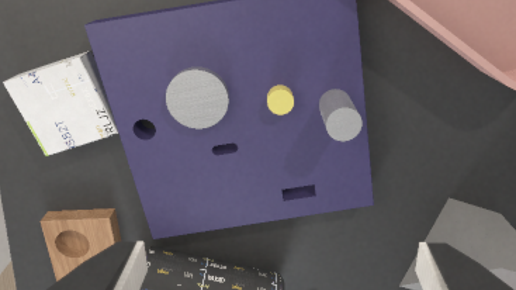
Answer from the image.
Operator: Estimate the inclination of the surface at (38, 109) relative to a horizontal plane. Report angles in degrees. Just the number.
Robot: 0
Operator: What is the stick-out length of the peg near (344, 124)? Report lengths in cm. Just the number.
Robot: 4.4
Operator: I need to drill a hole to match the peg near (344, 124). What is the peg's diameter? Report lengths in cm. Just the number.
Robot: 2.6
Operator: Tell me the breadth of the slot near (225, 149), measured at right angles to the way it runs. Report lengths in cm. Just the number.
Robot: 0.9
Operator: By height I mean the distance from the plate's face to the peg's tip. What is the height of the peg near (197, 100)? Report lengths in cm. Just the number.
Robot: 0.9
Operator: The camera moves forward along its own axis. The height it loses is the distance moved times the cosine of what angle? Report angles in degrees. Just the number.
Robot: 24
